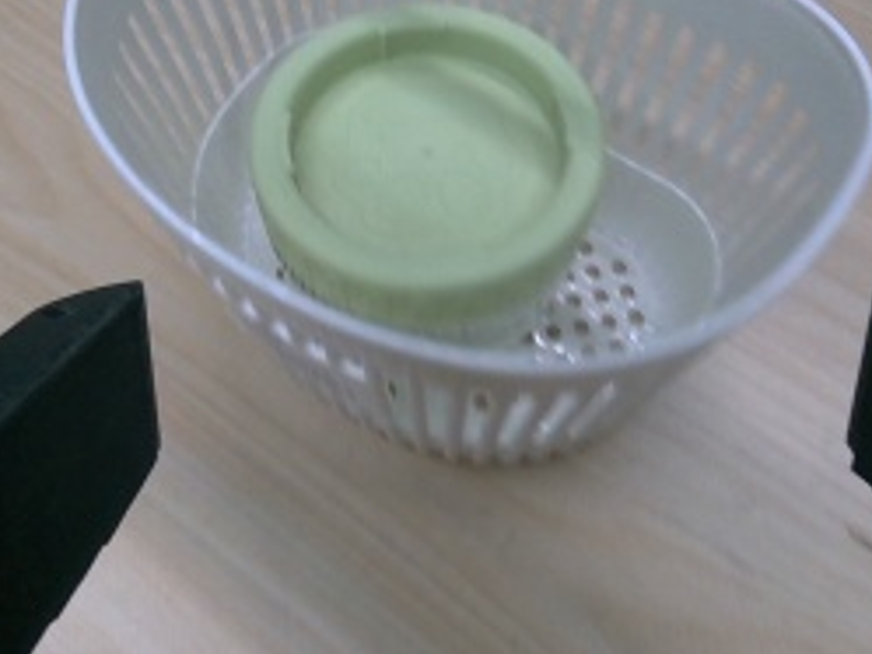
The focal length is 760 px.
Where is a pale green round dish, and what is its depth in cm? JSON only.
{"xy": [425, 159], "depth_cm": 17.3}
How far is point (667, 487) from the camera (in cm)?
20.9
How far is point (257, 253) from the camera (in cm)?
21.9
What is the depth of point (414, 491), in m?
0.21
